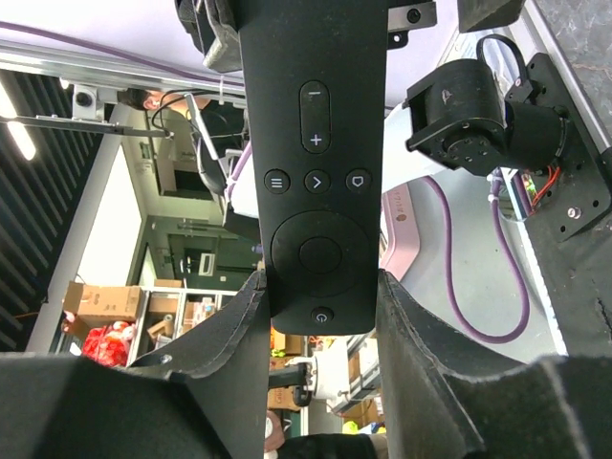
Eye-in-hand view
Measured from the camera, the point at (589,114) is 35.3 cm away.
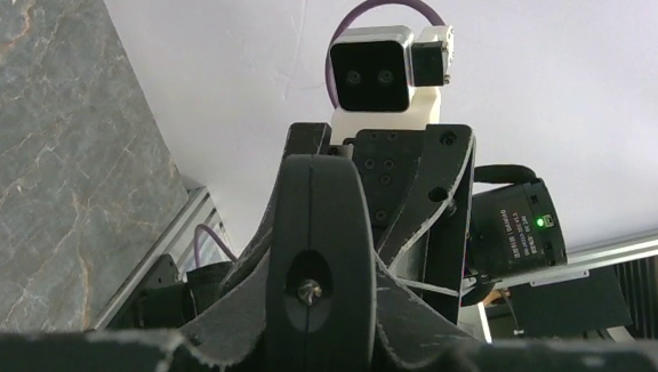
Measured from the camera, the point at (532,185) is 29.6 cm away.
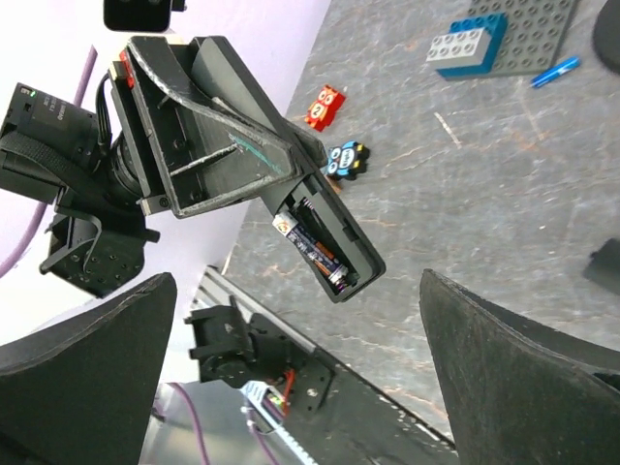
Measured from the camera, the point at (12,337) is 35.7 cm away.
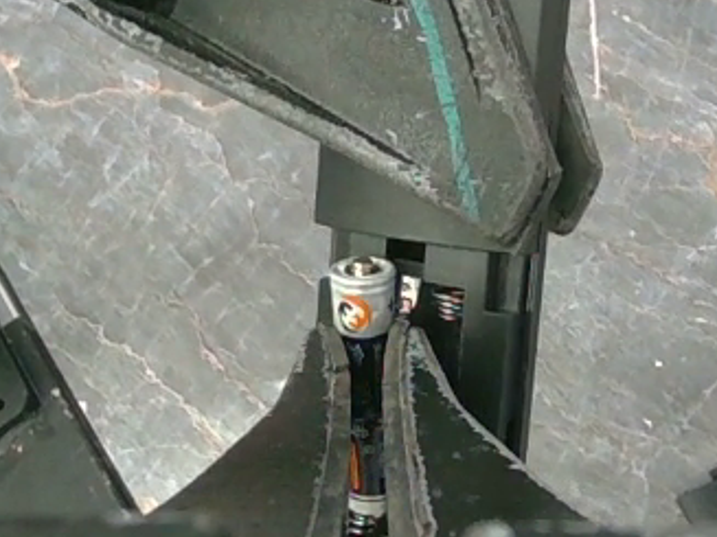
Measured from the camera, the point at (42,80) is 54.4 cm away.
